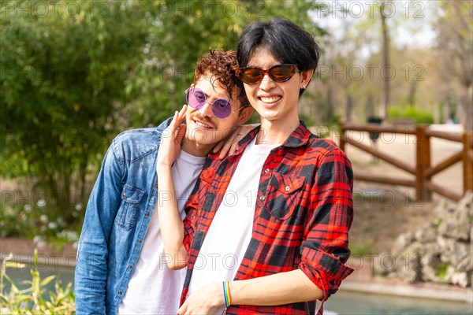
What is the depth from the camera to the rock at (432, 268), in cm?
518.8
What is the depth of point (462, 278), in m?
5.008
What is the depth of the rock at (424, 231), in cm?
555.5
